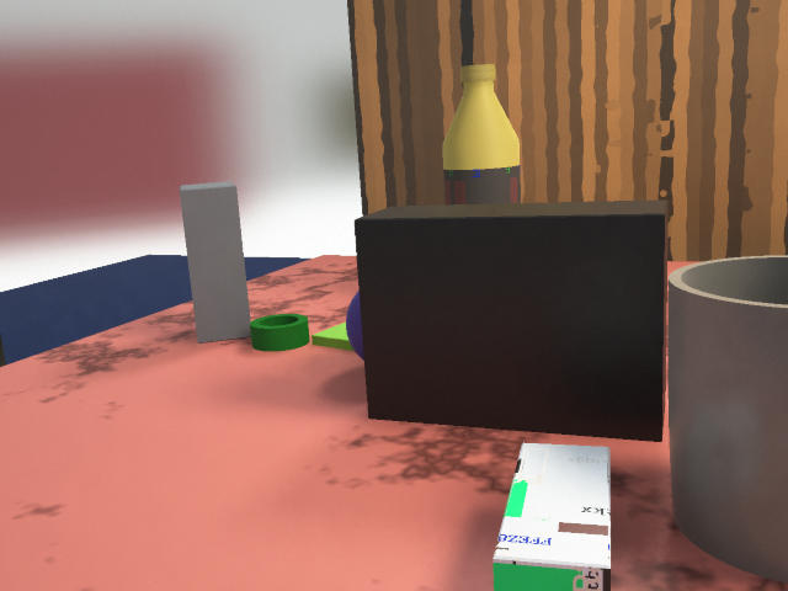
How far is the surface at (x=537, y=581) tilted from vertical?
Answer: 0°
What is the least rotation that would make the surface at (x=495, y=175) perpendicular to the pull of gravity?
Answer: 90°
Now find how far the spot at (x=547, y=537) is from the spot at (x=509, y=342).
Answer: 17.1 centimeters
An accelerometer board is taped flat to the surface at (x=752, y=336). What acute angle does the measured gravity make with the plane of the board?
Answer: 0°
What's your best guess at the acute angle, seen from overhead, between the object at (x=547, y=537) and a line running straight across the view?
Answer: 75°
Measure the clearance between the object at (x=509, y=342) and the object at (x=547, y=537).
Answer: 8.4 centimeters
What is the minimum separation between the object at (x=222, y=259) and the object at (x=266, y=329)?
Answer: 1.4 centimeters
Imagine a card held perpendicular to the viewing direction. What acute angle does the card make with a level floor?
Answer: 77°
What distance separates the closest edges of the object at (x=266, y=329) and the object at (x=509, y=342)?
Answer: 13.4 centimeters
